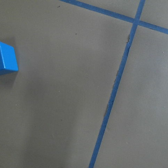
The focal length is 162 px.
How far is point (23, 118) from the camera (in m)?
0.326
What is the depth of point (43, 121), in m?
0.327
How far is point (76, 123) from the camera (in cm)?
32.9
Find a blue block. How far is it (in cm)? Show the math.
Pixel: (0, 58)
Edge pixels: (3, 42), (3, 74)
Size in the image = 74 - 42 = 32 px
Actual size ≈ 5.8 cm
Distance = focal length × actual size / size in the image = 162 × 5.8 / 32 = 29.4 cm
